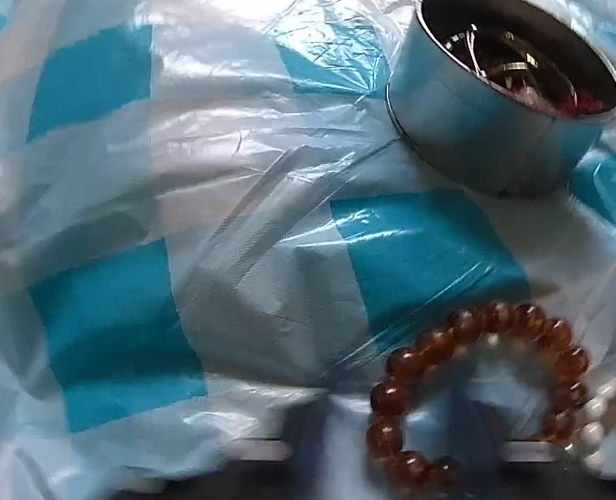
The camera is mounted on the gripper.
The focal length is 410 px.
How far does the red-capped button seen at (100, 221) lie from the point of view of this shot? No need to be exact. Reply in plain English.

I can't see the red-capped button here.

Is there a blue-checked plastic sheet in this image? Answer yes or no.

yes

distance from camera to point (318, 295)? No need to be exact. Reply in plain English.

The camera is 5 in from point (318, 295).

